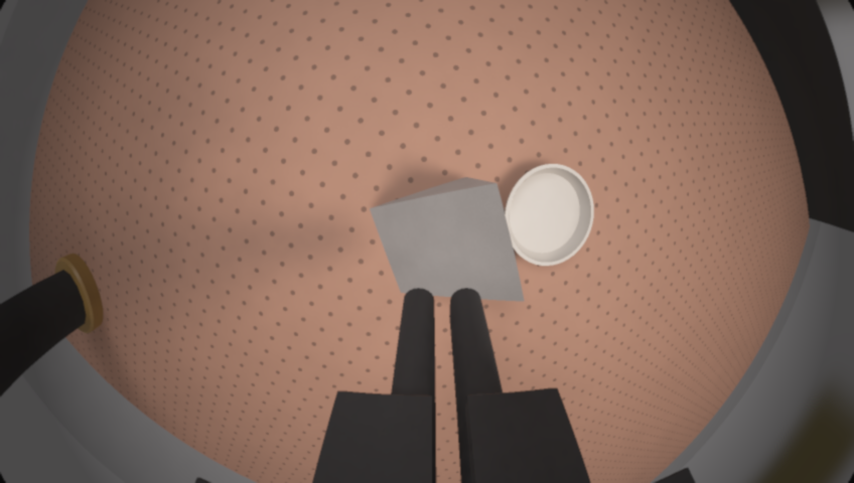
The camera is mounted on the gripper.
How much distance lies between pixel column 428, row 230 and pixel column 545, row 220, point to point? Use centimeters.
8.8
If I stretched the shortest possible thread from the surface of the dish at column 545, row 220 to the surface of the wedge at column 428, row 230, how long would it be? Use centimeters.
1.3
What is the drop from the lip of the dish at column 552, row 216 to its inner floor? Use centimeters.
0.9
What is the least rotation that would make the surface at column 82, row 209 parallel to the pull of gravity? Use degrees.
90
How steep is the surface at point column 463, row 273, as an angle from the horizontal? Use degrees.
44
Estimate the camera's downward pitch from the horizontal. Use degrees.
75
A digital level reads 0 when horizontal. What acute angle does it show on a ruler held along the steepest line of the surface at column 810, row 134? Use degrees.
90
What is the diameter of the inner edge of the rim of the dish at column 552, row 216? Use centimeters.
6.5
